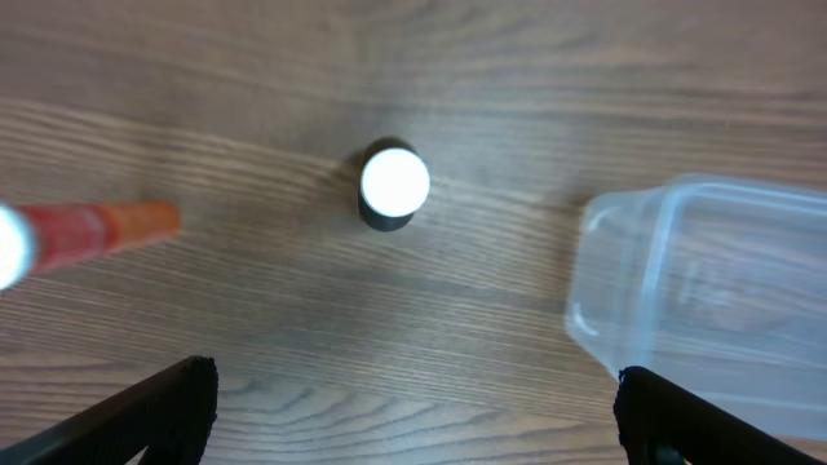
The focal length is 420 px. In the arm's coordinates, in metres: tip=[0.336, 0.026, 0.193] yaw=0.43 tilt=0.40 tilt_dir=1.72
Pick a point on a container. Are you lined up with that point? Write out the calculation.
Container: pixel (695, 304)
Going straight down, the gripper lands at: (379, 259)
Offset right in the image ~ 0.248 m
Offset up in the image ~ -0.037 m
Image right, in the arm's axes = (cos(yaw), sin(yaw)) = (cos(0.43), sin(0.43)) = (0.909, 0.417)
Image up, in the arm's axes = (-sin(yaw), cos(yaw)) = (-0.417, 0.909)
Move = offset right * image right + offset up * image up = 0.248 * (0.909, 0.417) + (-0.037) * (-0.417, 0.909) = (0.241, 0.070) m
Goal = tip + move = (0.336, 0.026) + (0.241, 0.070) = (0.577, 0.096) m
Distance to move = sqrt(0.241**2 + 0.070**2) = 0.251 m
Lined up (within 0.02 m)? 0.251 >= 0.02, so no
